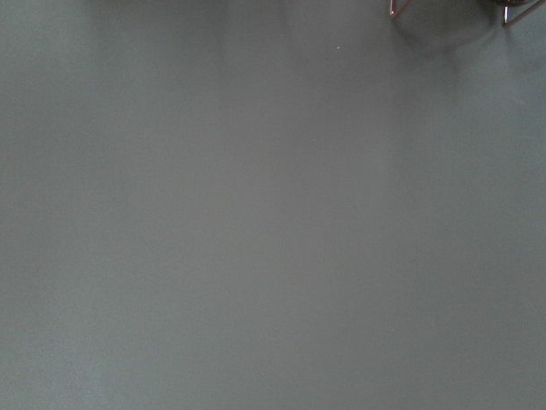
Estimate how far from the lens point (258, 139) is. I need it in mm.
324 millimetres
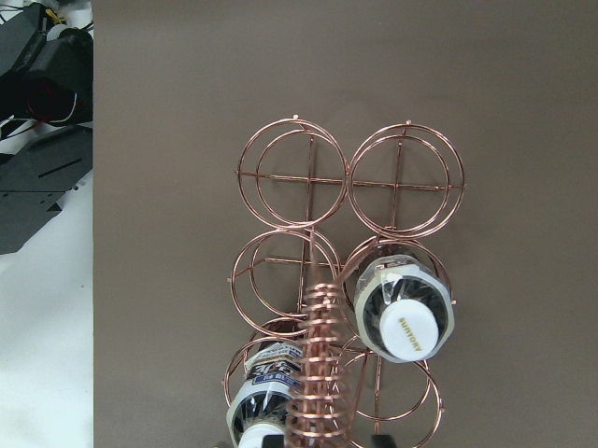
Estimate how far from the lens point (283, 392) is. I need it in mm.
299 millimetres
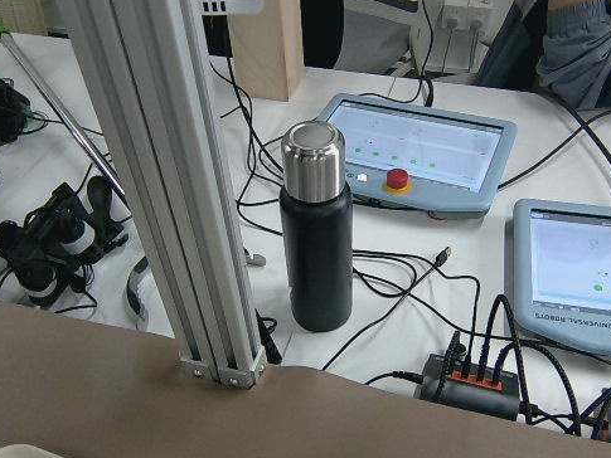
Estimate how far from the lens point (556, 339) is. I need it in mm.
606 millimetres
